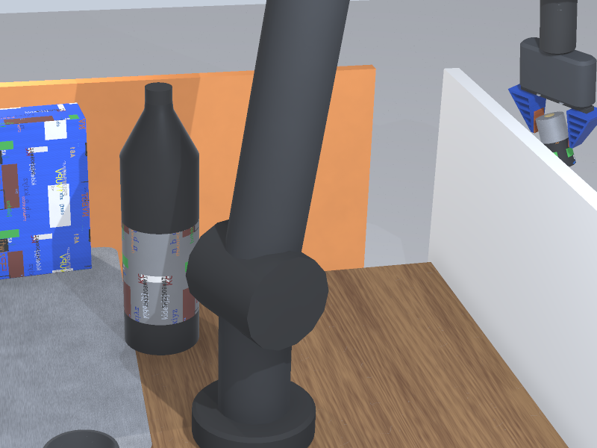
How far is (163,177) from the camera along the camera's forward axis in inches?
55.29

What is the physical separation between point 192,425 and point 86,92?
0.697m

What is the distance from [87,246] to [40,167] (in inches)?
5.01

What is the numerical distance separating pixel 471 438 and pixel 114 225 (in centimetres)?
80.4

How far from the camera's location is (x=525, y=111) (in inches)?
59.70

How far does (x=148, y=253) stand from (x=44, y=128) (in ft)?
0.828

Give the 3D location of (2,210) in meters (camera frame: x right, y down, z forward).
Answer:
(-0.368, -0.017, 1.614)

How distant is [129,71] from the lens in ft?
16.867

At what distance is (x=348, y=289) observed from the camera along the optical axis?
1.661 meters

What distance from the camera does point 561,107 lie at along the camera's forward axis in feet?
16.164

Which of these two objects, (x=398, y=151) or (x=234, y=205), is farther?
(x=398, y=151)

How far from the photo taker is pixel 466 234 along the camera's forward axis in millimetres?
1602

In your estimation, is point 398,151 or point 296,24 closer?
point 296,24

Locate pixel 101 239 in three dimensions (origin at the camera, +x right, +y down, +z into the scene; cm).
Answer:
(-30.1, 2.3, 199.0)

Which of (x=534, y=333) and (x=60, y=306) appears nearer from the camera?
(x=534, y=333)

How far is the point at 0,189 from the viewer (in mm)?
1602

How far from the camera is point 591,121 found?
1.431 meters
